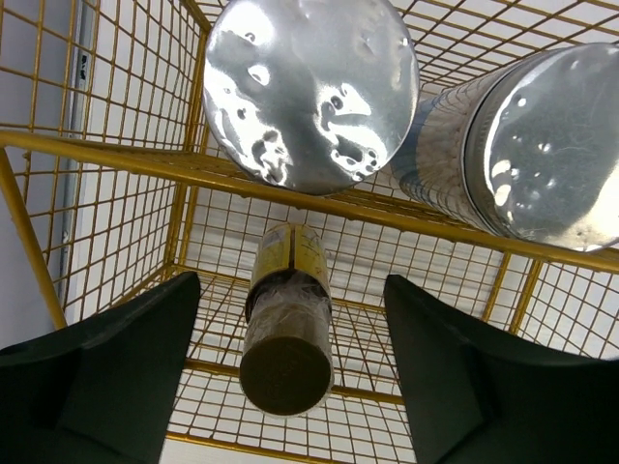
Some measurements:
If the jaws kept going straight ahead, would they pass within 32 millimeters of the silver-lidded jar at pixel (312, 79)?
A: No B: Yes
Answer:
A
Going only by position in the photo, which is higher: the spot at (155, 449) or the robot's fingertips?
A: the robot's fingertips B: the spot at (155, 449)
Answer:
A
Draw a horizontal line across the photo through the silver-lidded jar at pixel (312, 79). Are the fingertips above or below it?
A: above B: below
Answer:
B
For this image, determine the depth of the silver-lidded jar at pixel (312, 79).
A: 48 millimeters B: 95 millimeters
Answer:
B
